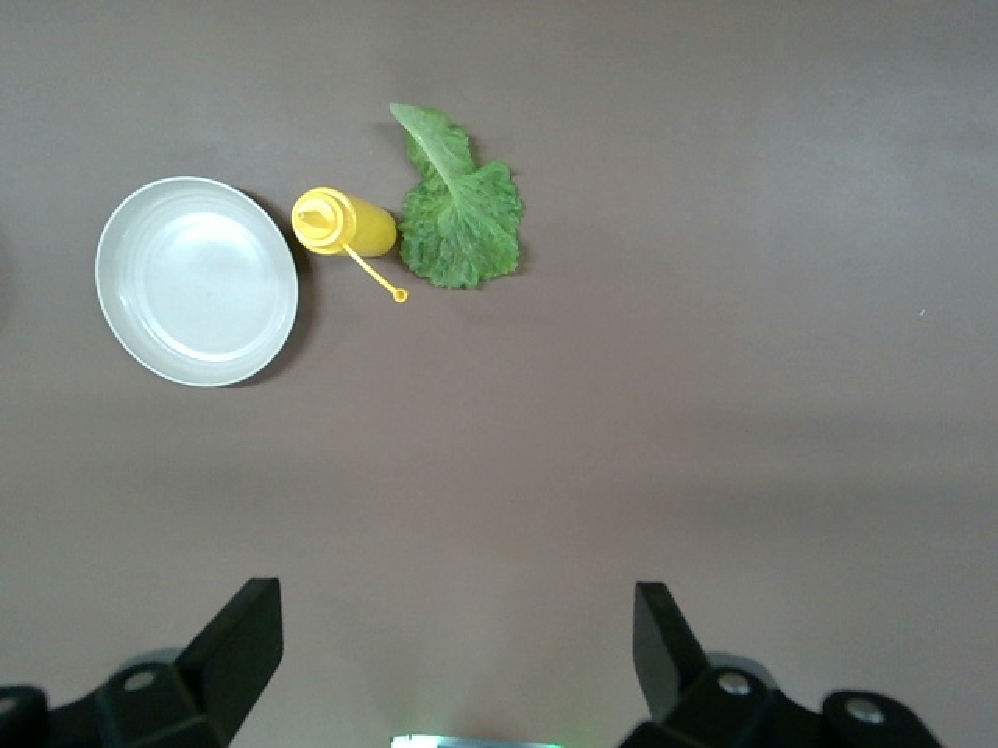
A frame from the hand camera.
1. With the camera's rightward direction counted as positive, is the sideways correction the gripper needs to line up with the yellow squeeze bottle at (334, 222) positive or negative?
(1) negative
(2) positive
1
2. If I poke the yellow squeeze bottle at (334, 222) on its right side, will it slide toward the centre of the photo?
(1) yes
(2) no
2
